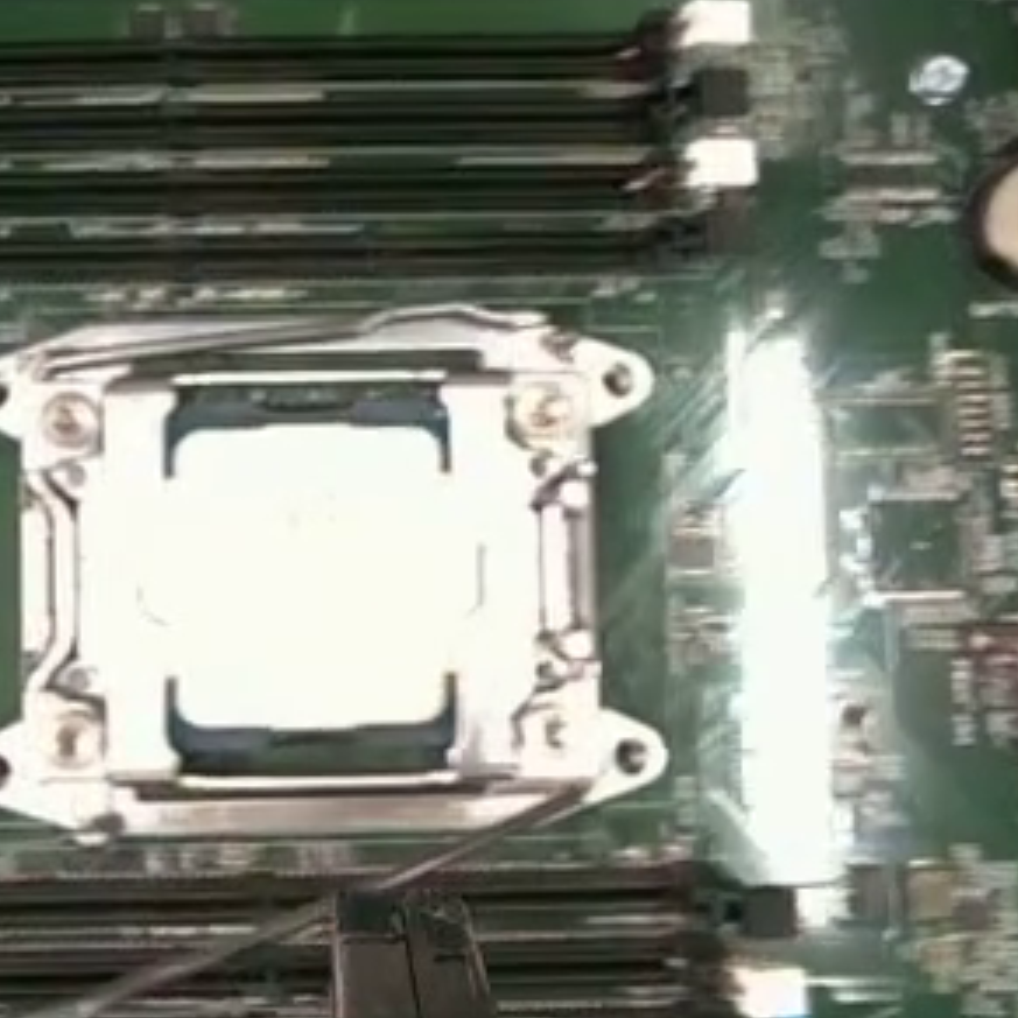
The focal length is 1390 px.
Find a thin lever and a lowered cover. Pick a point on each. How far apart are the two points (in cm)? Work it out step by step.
Thin lever: at (155, 977), depth ≈ 19.8 cm
Lowered cover: at (82, 599), depth ≈ 20.1 cm
Difference across the image ≈ 5.5 cm
Depth difference = 20.1 - 19.8 = 0.3 cm
Straight-line distance = √(difference across the image² + depth difference²) = √(5.5² + 0.3²) = 5.5 cm
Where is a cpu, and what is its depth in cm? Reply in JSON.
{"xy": [306, 582], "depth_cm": 20.0}
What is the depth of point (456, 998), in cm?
12.8
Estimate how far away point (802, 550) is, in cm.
20.9
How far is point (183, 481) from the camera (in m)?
0.20
